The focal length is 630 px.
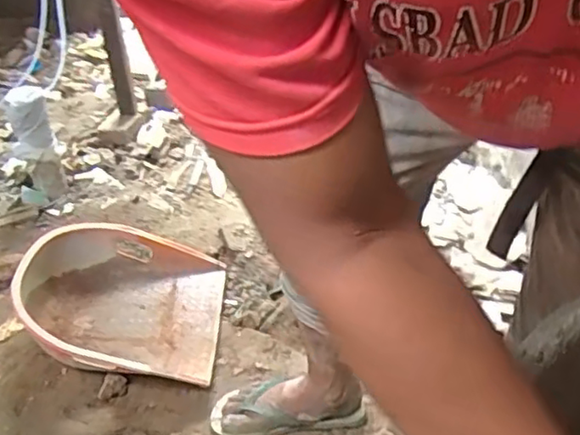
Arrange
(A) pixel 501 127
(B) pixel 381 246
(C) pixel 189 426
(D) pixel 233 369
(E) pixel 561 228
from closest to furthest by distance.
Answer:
(B) pixel 381 246, (A) pixel 501 127, (E) pixel 561 228, (C) pixel 189 426, (D) pixel 233 369

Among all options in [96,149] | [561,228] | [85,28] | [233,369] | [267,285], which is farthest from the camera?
[85,28]

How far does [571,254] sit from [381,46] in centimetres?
35.6

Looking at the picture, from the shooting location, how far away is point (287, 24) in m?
0.274

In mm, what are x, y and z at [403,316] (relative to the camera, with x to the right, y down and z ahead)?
(59, 52, 340)

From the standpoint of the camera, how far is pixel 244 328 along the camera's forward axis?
4.399ft

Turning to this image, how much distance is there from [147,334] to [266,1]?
1.112 m

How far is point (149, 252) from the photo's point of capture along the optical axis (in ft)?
5.060

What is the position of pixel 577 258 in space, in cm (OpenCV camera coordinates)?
(24.2, 3.6, 56.8)

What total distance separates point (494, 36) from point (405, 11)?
0.147ft

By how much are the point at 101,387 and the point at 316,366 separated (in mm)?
430

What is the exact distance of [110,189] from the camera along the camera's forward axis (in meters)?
1.792

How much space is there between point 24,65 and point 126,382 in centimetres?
195.7

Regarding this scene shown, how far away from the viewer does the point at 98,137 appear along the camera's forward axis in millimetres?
2045

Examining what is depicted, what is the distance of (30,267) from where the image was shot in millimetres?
1236

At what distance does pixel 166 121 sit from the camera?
2056 mm

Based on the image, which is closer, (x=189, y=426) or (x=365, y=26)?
(x=365, y=26)

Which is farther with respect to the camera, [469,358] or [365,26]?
[469,358]

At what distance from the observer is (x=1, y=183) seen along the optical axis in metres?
1.835

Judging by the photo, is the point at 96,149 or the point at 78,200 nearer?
the point at 78,200

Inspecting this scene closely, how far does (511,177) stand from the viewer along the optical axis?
1.734 metres

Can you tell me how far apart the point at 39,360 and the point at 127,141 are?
0.921 metres

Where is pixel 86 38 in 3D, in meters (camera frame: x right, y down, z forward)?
(-0.888, -0.776, 2.680)
